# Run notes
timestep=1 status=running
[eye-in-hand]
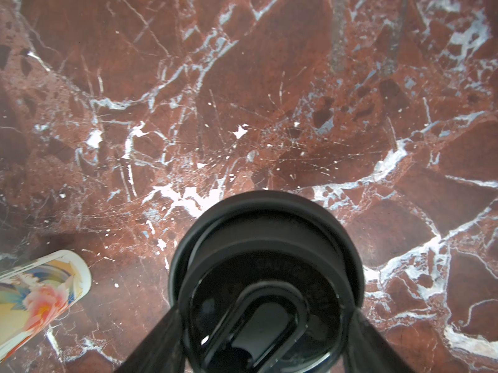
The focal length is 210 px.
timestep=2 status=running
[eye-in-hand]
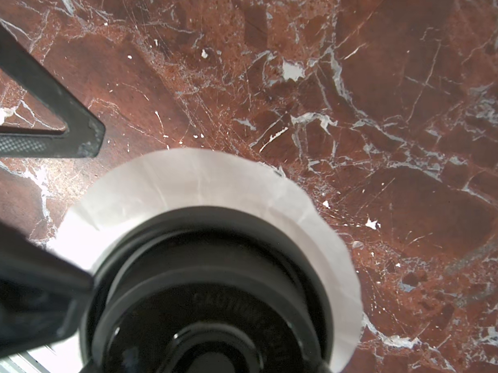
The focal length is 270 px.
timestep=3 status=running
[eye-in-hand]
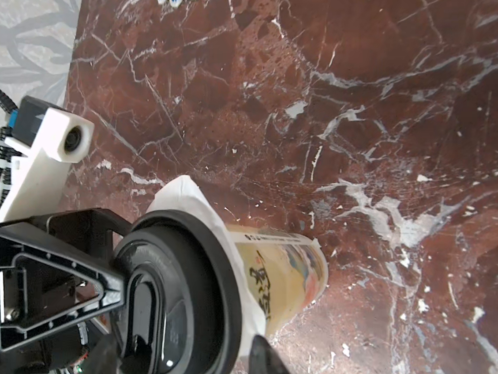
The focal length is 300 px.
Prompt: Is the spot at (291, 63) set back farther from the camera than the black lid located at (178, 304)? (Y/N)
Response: Y

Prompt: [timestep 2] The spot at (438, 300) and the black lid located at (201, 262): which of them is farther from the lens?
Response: The spot at (438, 300)

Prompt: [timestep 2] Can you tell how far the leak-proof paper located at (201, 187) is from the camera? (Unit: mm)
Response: ~90 millimeters

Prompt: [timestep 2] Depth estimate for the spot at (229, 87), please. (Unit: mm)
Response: ~250 millimeters

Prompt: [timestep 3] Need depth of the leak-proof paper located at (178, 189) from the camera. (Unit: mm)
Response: ~166 millimeters

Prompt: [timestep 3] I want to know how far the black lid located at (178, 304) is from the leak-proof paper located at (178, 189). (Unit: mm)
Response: ~60 millimeters

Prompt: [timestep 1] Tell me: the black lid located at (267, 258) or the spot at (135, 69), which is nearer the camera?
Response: The black lid located at (267, 258)

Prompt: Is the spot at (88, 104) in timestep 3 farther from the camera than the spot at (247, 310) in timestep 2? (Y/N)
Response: Y

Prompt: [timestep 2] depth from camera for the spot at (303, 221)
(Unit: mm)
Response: ~96 millimeters

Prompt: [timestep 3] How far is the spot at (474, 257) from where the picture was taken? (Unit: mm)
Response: ~245 millimeters

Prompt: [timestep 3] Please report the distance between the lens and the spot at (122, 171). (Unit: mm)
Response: ~453 millimeters

